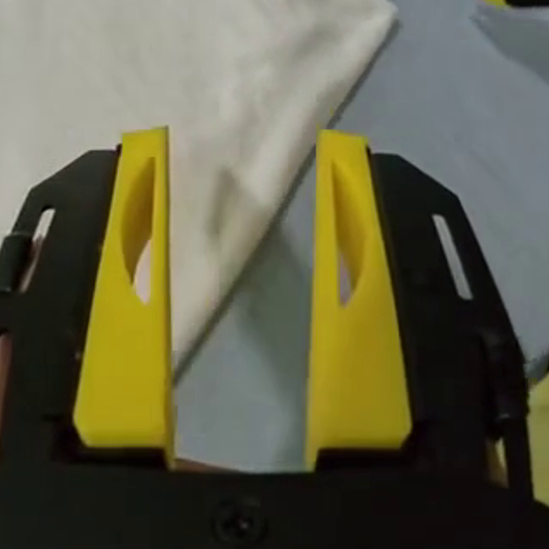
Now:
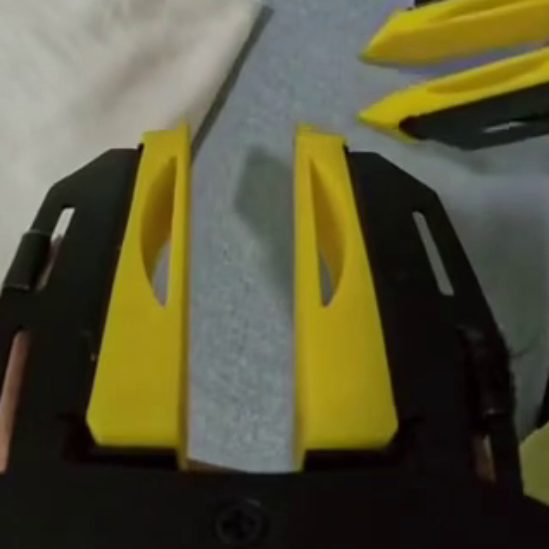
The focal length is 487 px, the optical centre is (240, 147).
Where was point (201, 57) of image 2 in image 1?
[357, 44]
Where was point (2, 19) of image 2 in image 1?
out of view
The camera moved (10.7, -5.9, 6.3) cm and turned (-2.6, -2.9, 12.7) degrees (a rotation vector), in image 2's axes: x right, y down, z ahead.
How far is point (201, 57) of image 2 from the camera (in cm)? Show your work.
In image 1: (357, 44)
Lens distortion: small
Without the rotation = (357, 44) rotated by (2.6, 2.9, -12.7) degrees = (356, -7)
Shift in x = 356 - 201 = 155 px
Pixels from centre = 356 - 240 = 116 px
Depth = (focal length × move right - pixels from centre × move ahead) / shift = (487 × 10.7 - 116 × 6.3) / 155 = (5210.9 - 730.8) / 155 = 4480.1 / 155 = 28.9 cm
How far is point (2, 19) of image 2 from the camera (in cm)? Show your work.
In image 1: out of view, so can't triangulate
Estimated depth ≈ 25.4 cm
